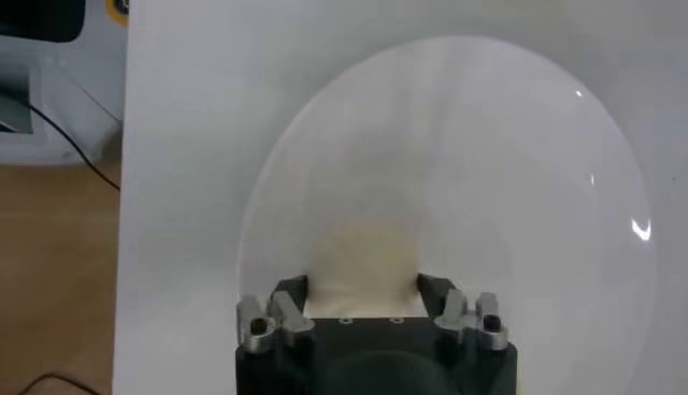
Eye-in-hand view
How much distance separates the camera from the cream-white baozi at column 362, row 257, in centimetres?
roughly 24.2 centimetres
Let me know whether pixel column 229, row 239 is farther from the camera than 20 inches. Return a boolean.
false
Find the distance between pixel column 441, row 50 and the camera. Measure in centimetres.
roughly 22.7 centimetres
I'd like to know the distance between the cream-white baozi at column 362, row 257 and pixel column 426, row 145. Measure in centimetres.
roughly 8.9 centimetres
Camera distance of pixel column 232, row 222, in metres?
roughly 0.229 metres
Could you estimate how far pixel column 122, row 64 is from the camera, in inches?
roughly 25.6 inches
